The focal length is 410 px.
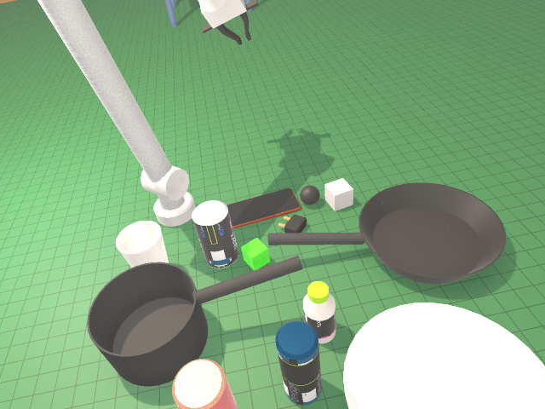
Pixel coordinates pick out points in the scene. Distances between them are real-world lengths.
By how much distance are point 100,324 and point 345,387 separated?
387 mm

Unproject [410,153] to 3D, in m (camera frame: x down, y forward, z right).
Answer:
(-0.120, 0.982, 0.324)

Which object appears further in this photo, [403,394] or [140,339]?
[140,339]

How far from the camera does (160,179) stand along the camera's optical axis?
0.809 meters

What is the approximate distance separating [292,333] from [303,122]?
752mm

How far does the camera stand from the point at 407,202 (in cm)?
83.9

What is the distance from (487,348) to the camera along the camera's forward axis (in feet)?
1.972

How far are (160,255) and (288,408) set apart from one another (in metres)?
0.333

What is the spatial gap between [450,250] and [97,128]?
3.522 ft

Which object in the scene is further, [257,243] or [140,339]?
[257,243]

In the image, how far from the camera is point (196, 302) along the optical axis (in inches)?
23.98

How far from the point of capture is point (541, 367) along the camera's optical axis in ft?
1.855

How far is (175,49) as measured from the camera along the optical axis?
172.9cm

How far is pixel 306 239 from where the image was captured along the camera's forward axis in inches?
28.68

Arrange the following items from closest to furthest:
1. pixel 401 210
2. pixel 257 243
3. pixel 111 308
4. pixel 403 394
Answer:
1. pixel 403 394
2. pixel 111 308
3. pixel 257 243
4. pixel 401 210

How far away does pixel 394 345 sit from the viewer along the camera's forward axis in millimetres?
620

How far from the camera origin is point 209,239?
72.1 centimetres

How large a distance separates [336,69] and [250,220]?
760 mm

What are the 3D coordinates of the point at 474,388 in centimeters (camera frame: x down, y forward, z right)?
(24.8, 56.6, 27.1)

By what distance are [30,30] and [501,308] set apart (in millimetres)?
2699

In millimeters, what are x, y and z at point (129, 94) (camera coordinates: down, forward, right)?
(-189, 681, -246)

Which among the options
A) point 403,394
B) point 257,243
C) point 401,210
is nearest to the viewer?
point 403,394
